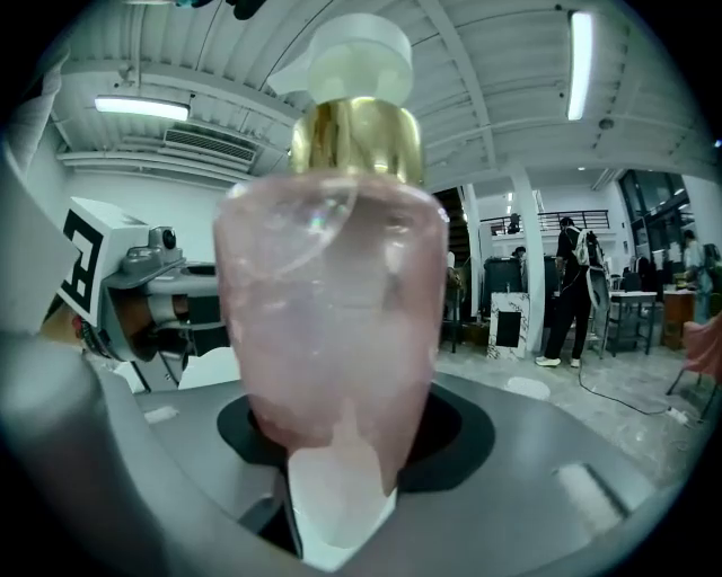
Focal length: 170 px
What's the camera depth reading for the spot at pixel x=480, y=327? (Unit: m)
About 2.10m.
Estimate the distance from the camera to the spot at pixel x=489, y=154. (Unit: m)
About 1.71m.
Depth reading at the spot at pixel x=425, y=148? (Unit: m)
About 1.95m.
How far into the scene is the spot at pixel x=440, y=348, counting from the camera? (Unit: m)
About 2.15m.
Is the spot at pixel x=500, y=323 more distant from the camera than 0.8m?
Yes.
Okay, the spot at pixel x=461, y=249 versus the spot at pixel x=487, y=212: which one's closer to the camera?
The spot at pixel x=461, y=249.
